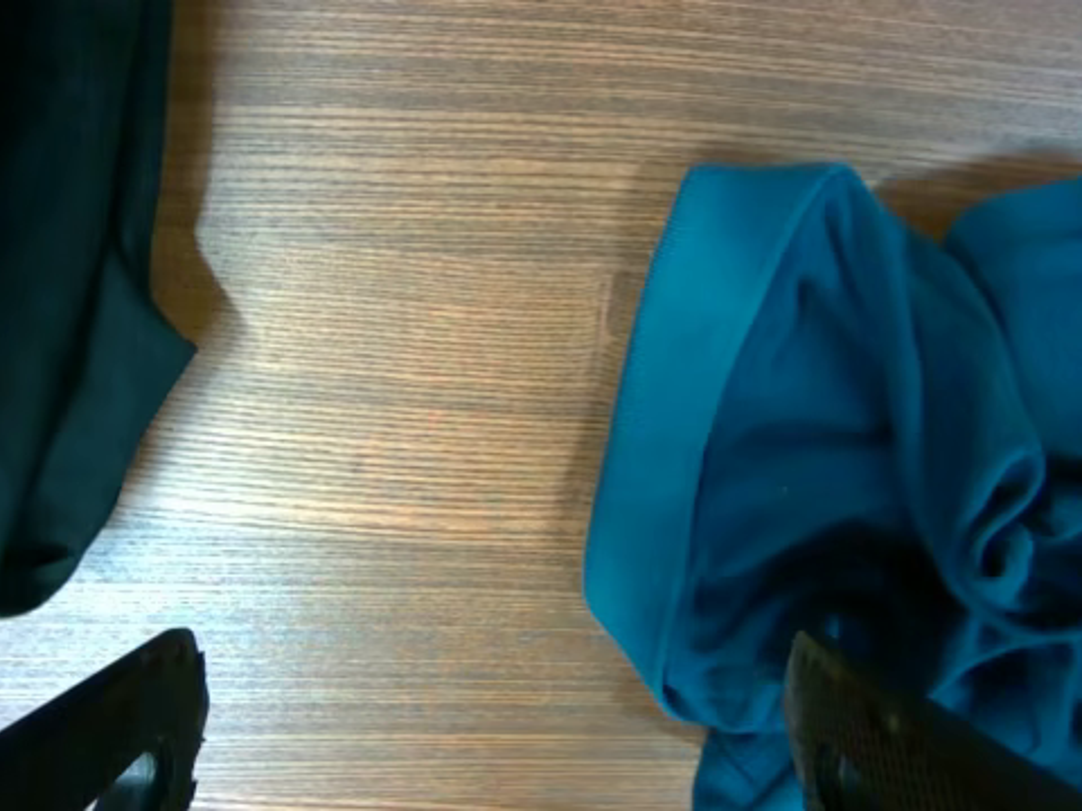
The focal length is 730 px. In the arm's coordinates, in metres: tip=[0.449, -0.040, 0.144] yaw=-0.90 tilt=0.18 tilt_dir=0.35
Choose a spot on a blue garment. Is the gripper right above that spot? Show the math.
Blue garment: at (914, 471)
Where the gripper would land: (473, 379)
Offset right in the image: about 0.132 m
Offset up in the image: about -0.019 m
Image right, in the arm's axes = (cos(yaw), sin(yaw)) = (cos(-0.90), sin(-0.90)) = (0.622, -0.783)
Image up, in the arm's axes = (-sin(yaw), cos(yaw)) = (0.783, 0.622)
Move = offset right * image right + offset up * image up = 0.132 * (0.622, -0.783) + (-0.019) * (0.783, 0.622) = (0.067, -0.115) m
Goal = tip + move = (0.449, -0.040) + (0.067, -0.115) = (0.516, -0.155) m
Length of the move = sqrt(0.067^2 + (-0.115)^2) = 0.133 m
Lined up (within 0.02 m)? 0.133 >= 0.02, so no
